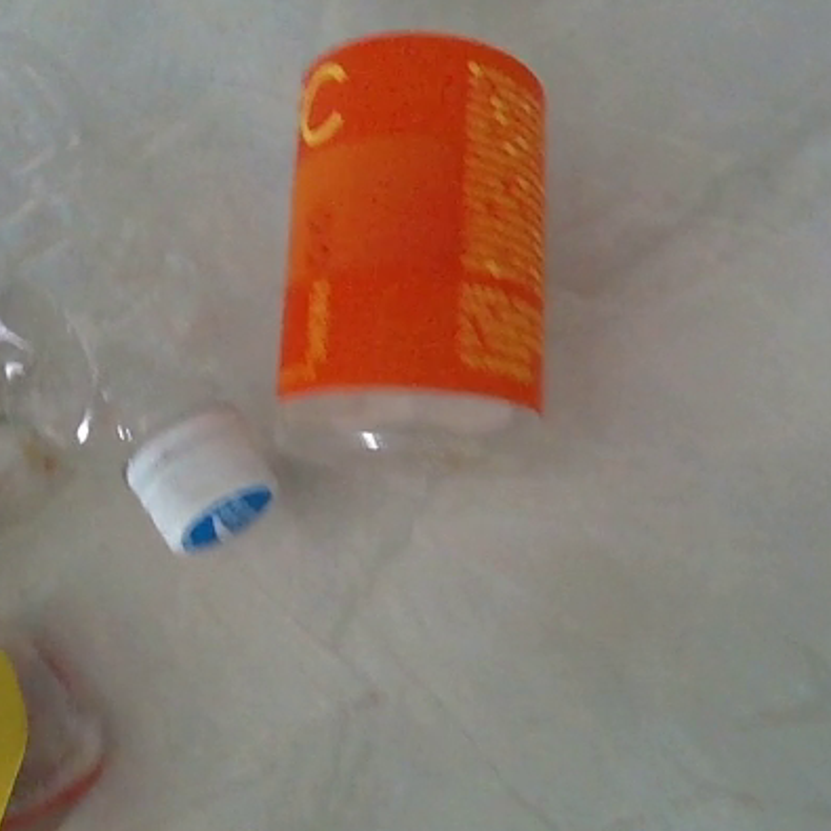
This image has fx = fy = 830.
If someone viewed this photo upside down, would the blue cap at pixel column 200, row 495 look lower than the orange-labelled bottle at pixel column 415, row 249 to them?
no
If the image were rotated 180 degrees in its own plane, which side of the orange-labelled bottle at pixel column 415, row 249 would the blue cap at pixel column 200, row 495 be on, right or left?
right
